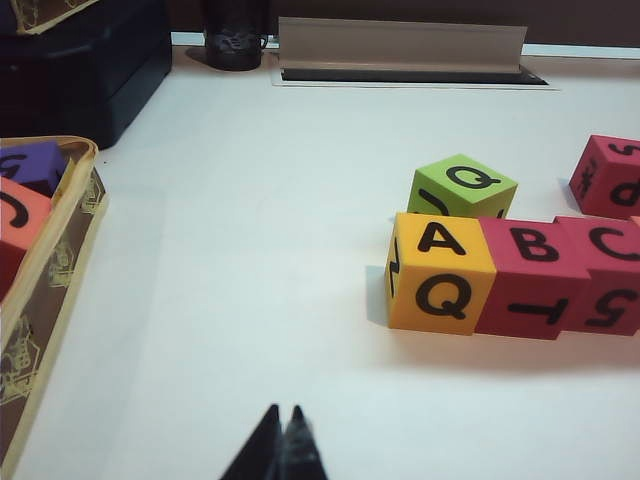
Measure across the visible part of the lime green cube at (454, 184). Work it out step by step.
Real span ≈ 7.0 cm
Endpoints: (412, 181), (515, 190)
Span in the image = √((515 − 412)² + (190 − 181)²) = 103 px
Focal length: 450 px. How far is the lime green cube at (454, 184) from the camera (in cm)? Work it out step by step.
Distance = focal length × real span ÷ span in the image = 450 × 7.0 ÷ 103 = 30.6 cm
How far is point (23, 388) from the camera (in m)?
0.21
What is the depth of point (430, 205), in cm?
32.2
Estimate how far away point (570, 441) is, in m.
0.22
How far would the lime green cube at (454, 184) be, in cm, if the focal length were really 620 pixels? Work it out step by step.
Distance = focal length × real span ÷ span in the image = 620 × 7.0 ÷ 103 = 42.1 cm
